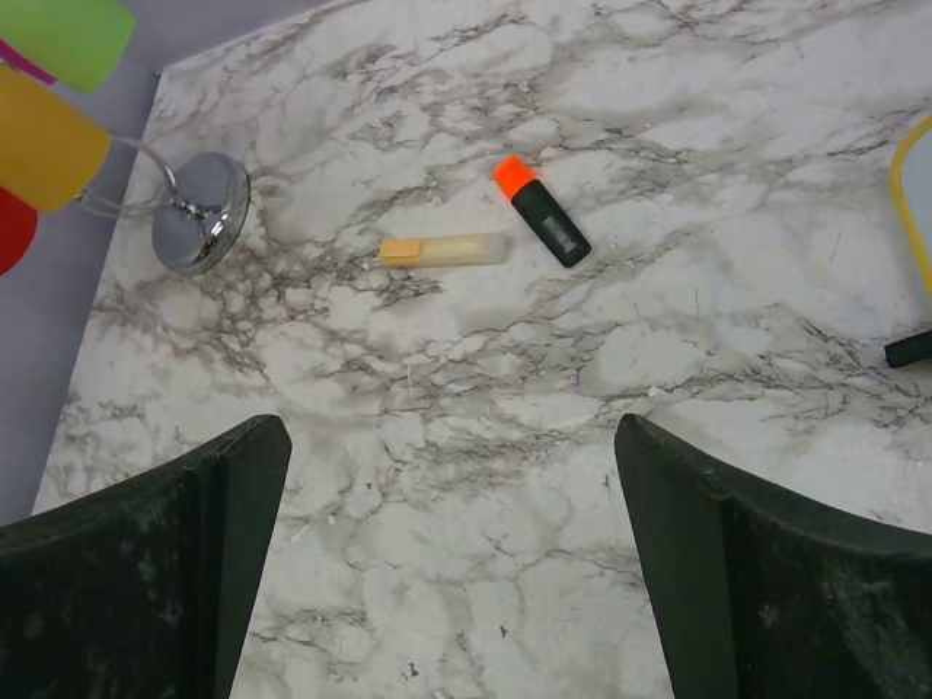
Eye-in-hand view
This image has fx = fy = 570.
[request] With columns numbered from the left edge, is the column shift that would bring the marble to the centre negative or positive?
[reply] negative
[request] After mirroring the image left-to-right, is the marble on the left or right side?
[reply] left
